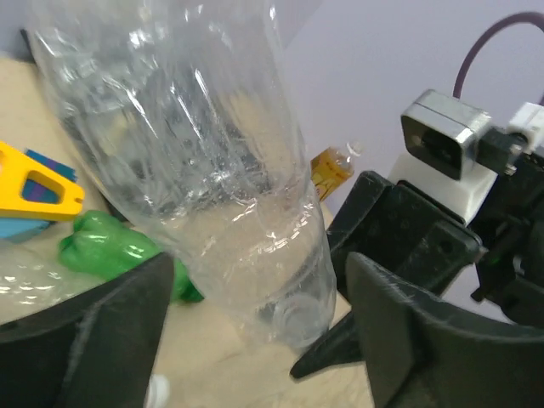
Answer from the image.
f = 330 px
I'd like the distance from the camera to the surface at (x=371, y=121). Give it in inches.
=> Its depth is about 27.5 inches.
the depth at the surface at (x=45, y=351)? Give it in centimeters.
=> Roughly 6.6 centimeters from the viewpoint.
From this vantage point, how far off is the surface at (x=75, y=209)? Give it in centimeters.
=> 32.1 centimeters.
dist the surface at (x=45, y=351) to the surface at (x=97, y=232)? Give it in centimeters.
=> About 27.1 centimeters apart.
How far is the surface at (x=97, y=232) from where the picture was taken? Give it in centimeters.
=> Roughly 30.8 centimeters from the viewpoint.
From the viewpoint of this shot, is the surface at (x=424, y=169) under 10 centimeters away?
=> No
